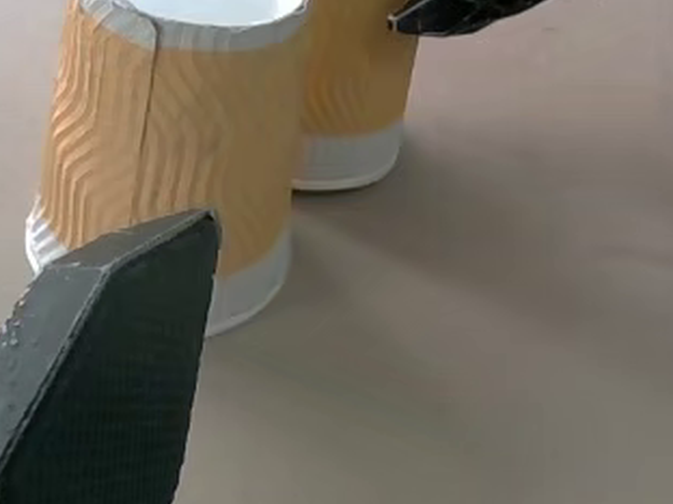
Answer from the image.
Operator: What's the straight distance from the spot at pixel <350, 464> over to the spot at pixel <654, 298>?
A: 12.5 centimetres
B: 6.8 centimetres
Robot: A: 12.5 centimetres
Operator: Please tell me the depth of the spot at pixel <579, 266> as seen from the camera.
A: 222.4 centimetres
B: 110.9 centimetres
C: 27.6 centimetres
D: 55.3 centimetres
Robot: C: 27.6 centimetres
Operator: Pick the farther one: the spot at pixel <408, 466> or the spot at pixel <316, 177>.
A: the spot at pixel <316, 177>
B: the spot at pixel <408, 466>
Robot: A: the spot at pixel <316, 177>
